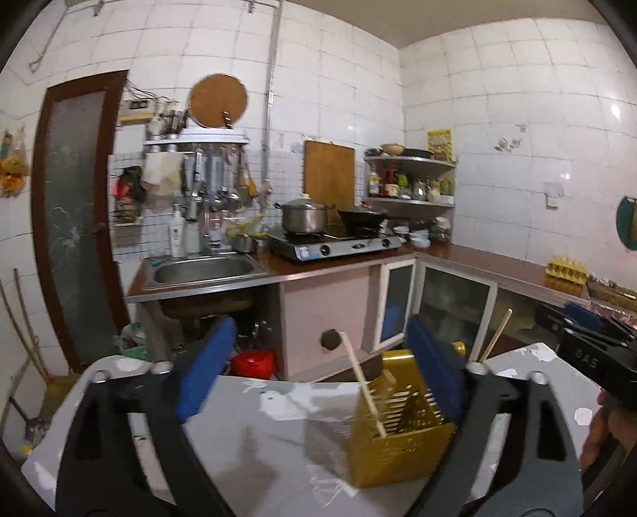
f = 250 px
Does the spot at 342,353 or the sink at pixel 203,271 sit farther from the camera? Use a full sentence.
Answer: Between the sink at pixel 203,271 and the spot at 342,353, the one that lies farther from the camera is the spot at 342,353.
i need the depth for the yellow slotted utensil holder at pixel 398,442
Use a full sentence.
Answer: The z-distance from the camera to the yellow slotted utensil holder at pixel 398,442 is 0.16 m.
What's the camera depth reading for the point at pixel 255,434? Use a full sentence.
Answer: From where the picture was taken, the point at pixel 255,434 is about 0.27 m away.
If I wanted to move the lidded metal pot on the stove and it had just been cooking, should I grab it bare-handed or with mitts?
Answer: Mitts
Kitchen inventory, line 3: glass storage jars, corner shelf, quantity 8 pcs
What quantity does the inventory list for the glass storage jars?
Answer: The inventory lists 8 pcs of glass storage jars.
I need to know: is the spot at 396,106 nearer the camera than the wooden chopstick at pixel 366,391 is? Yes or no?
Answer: no
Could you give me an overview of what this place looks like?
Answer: This is a kitchen with white tiled walls, a brown countertop holding a metal sink and a gas stove, and utensils hanging from a rack. Corner shelves hold jars and bowls, and a dark-framed door stands on the left. In front, a gripper with blue pads reaches over a pale table with a yellow slotted basket on it.
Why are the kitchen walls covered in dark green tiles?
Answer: They aren't; the tiles are white.
